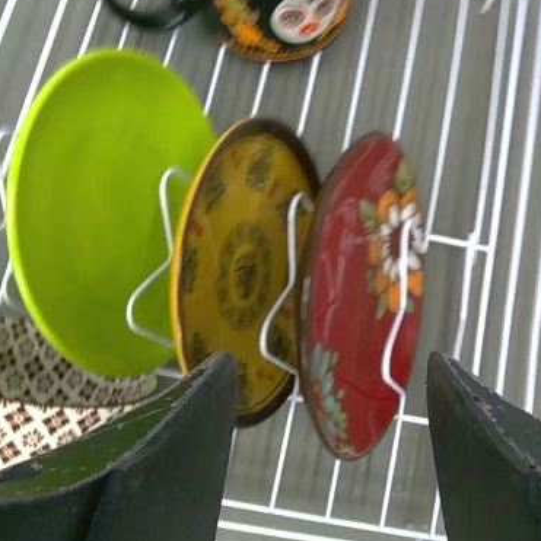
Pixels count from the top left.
Would moving the red floral plate at (366, 282) left or right bring it to the horizontal centre of the image?
left

Taking the red floral plate at (366, 282) as the fixed target, in which direction, right or left, must the lime green plate at (98, 209) travel within the frame?
right

left or right: which way does the yellow patterned plate at (236, 260) go to reach the red floral plate at (366, 282)?
right

